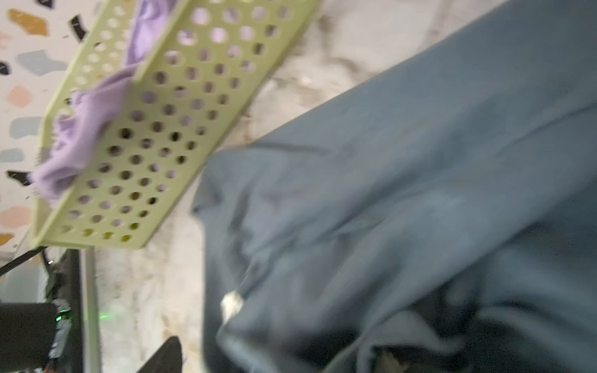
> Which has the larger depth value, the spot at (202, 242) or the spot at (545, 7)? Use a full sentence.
Measured from the camera, the farther of the spot at (202, 242) and the spot at (545, 7) is the spot at (202, 242).
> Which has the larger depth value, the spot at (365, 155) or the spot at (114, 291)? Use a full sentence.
Measured from the camera, the farther of the spot at (365, 155) and the spot at (114, 291) is the spot at (114, 291).
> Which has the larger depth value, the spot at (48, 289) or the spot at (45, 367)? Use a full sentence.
Measured from the camera, the farther of the spot at (48, 289) and the spot at (45, 367) is the spot at (48, 289).
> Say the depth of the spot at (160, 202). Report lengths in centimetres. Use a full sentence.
The estimated depth of the spot at (160, 202) from the camera is 22.3 cm.
